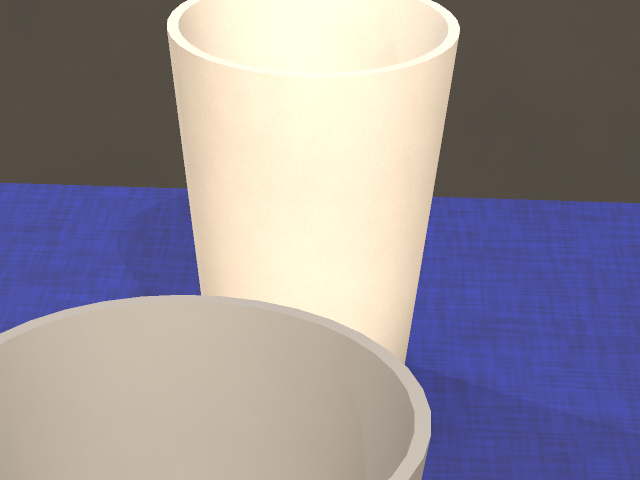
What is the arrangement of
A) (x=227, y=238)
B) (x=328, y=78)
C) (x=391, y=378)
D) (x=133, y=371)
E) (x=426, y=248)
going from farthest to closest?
1. (x=426, y=248)
2. (x=227, y=238)
3. (x=328, y=78)
4. (x=133, y=371)
5. (x=391, y=378)

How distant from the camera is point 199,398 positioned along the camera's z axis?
0.390 m

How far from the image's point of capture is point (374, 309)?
51.1cm

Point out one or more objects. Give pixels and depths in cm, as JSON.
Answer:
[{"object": "cup", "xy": [314, 150], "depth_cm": 47.9}]

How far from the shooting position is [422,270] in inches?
24.29

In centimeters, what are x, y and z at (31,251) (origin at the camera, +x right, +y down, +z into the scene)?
(-9.4, 0.4, 62.4)

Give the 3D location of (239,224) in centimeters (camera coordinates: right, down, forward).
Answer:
(-2.1, -0.4, 49.7)

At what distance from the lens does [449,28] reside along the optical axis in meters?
0.501

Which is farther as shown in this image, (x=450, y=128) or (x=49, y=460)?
(x=450, y=128)

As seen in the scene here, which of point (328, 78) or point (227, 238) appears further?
point (227, 238)

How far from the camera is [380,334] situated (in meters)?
0.517

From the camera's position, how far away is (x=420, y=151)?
1.623ft

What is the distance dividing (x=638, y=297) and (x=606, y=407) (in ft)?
0.230

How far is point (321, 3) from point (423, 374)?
11.1 centimetres

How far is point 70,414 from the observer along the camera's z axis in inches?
15.08

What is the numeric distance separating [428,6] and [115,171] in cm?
45.7

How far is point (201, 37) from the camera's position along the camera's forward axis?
52.1cm

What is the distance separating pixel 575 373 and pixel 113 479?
204 mm
